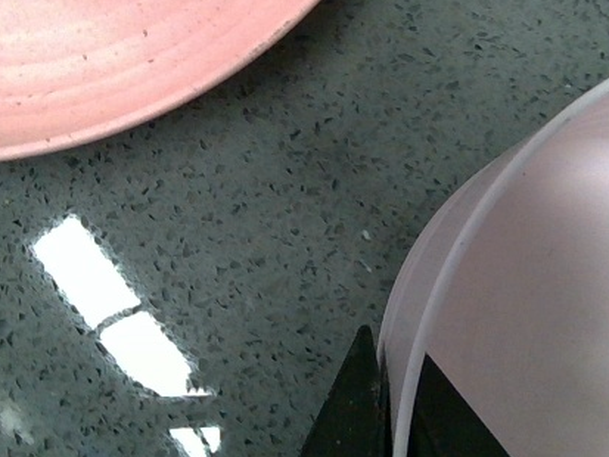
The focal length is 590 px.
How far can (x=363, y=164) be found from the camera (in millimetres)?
158

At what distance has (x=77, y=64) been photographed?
0.490 ft

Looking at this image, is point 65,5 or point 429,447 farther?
point 65,5

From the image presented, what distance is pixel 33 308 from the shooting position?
15.0cm

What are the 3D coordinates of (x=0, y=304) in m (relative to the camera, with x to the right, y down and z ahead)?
(-0.076, 0.019, 0.149)

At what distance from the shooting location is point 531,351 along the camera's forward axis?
13.5 cm

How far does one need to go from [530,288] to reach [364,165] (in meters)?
0.053

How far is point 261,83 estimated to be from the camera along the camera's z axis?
159 millimetres

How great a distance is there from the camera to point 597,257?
0.136 meters

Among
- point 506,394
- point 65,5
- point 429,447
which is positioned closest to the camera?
point 429,447

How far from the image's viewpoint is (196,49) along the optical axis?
144 mm

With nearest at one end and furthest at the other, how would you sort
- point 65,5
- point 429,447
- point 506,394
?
point 429,447, point 506,394, point 65,5

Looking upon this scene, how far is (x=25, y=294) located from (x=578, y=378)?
137 mm

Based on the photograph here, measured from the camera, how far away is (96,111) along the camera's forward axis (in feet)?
0.452

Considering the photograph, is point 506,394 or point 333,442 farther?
point 506,394

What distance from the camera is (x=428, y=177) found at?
0.517 feet

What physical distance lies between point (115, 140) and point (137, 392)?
0.214ft

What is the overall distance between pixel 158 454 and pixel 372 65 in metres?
0.116

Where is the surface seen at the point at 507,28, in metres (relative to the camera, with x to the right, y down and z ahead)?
(0.059, -0.058, 0.165)

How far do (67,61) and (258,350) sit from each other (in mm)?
89

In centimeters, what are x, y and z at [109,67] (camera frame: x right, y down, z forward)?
(-4.9, -4.1, 14.8)
